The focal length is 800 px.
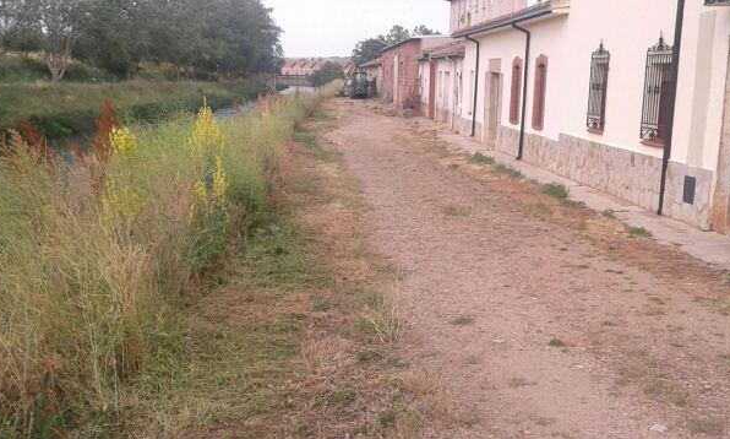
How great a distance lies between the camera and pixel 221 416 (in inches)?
170

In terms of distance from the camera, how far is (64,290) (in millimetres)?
4888

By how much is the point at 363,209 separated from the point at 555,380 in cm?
707

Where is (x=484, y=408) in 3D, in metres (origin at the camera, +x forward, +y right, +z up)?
(4.52, 0.68, -1.08)

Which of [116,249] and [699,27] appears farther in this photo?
[699,27]

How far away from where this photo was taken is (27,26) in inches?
1521

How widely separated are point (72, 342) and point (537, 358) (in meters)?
2.96

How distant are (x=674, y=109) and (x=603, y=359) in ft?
20.9

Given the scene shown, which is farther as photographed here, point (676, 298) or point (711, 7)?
point (711, 7)

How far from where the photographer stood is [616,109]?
42.5ft

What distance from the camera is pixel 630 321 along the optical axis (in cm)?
617

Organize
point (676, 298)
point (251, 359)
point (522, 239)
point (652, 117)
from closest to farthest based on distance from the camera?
point (251, 359), point (676, 298), point (522, 239), point (652, 117)

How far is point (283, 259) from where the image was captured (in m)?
7.94

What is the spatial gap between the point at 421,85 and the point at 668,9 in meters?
28.6

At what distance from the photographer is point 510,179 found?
15.6m

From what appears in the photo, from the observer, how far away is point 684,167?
1041 centimetres

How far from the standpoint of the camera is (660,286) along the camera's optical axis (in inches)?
288

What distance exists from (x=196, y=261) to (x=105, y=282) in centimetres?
185

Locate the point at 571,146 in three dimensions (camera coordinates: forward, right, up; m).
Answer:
(15.05, 3.90, 1.38)

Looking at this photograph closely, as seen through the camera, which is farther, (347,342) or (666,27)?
(666,27)

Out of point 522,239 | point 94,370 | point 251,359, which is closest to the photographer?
point 94,370

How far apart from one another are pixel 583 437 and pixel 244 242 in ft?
16.6

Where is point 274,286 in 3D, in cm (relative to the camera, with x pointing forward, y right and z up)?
(696, -79, -58)
